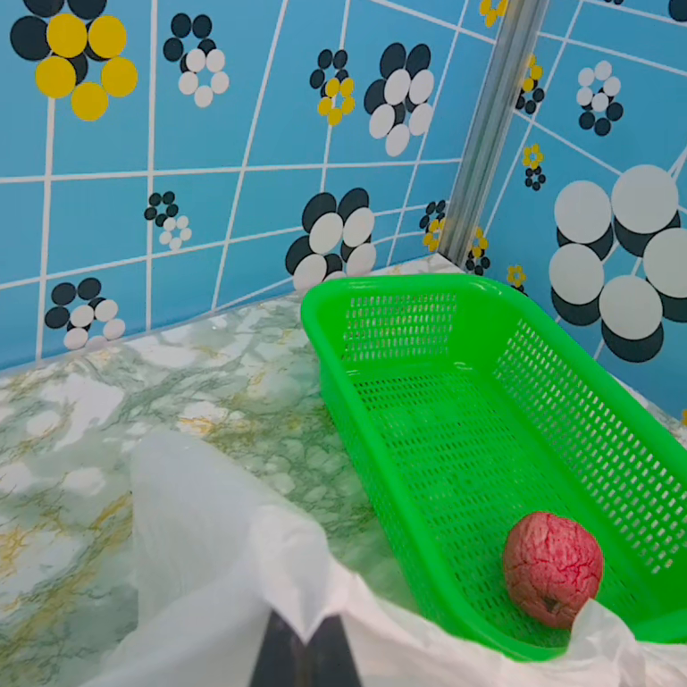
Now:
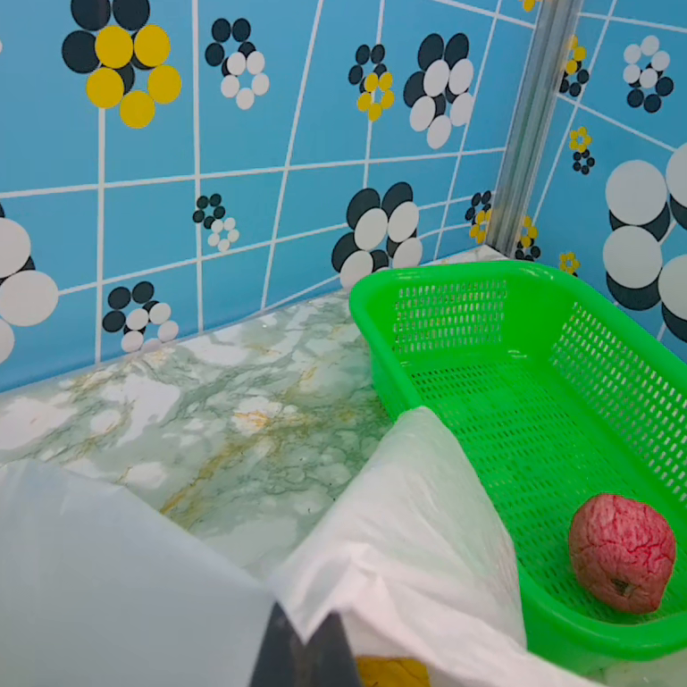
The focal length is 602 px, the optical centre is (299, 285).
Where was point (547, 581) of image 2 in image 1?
[480, 596]
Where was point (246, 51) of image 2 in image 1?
[206, 48]
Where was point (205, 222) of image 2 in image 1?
[157, 220]
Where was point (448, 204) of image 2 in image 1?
[402, 211]
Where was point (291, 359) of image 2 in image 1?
[240, 363]
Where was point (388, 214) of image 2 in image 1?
[343, 219]
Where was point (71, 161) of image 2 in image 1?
[16, 150]
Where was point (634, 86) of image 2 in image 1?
[586, 108]
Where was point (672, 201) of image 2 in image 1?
[616, 223]
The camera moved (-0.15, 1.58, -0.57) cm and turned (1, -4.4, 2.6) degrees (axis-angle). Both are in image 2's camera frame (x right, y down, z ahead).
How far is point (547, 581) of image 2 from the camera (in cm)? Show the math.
Match in image 1: (480, 596)
Lens distortion: small, but non-square pixels can throw off triangulation
Depth: about 45.0 cm
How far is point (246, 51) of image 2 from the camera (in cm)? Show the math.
Match in image 1: (206, 48)
Lens distortion: small, but non-square pixels can throw off triangulation
Depth: about 58.7 cm
